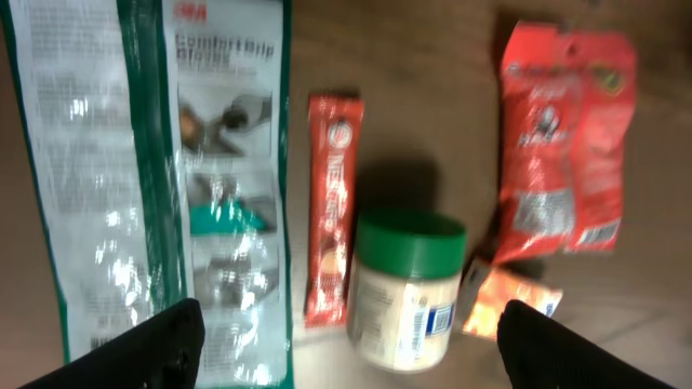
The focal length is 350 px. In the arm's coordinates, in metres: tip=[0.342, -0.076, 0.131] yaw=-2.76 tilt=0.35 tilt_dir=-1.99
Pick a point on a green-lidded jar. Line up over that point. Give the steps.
Green-lidded jar: at (409, 241)
Going straight down, the gripper lands at: (292, 201)
Error right in the picture ~ 0.054 m
Error up in the picture ~ -0.009 m
Picture right, in the arm's axes = (cos(yaw), sin(yaw)) = (cos(-2.76), sin(-2.76)) = (-0.928, -0.372)
Picture up, in the arm's axes = (-sin(yaw), cos(yaw)) = (0.372, -0.928)
Move = error right * picture right + error up * picture up = 0.054 * (-0.928, -0.372) + (-0.009) * (0.372, -0.928) = (-0.053, -0.012) m
New position = tip + move = (0.342, -0.076) + (-0.053, -0.012) = (0.289, -0.088) m
Distance to move = sqrt((-0.053)**2 + (-0.012)**2) = 0.054 m
Lined up before the move (within 0.02 m)? 0.054 >= 0.02, so no
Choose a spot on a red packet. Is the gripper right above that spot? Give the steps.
Red packet: at (335, 113)
Going straight down, the gripper lands at: (292, 201)
Error right in the picture ~ 0.027 m
Error up in the picture ~ 0.056 m
Picture right, in the arm's axes = (cos(yaw), sin(yaw)) = (cos(-2.76), sin(-2.76)) = (-0.928, -0.372)
Picture up, in the arm's axes = (-sin(yaw), cos(yaw)) = (0.372, -0.928)
Move = error right * picture right + error up * picture up = 0.027 * (-0.928, -0.372) + 0.056 * (0.372, -0.928) = (-0.004, -0.062) m
New position = tip + move = (0.342, -0.076) + (-0.004, -0.062) = (0.338, -0.138) m
Distance to move = sqrt((-0.004)**2 + (-0.062)**2) = 0.062 m
Lined up (within 0.02 m)? 0.062 >= 0.02, so no
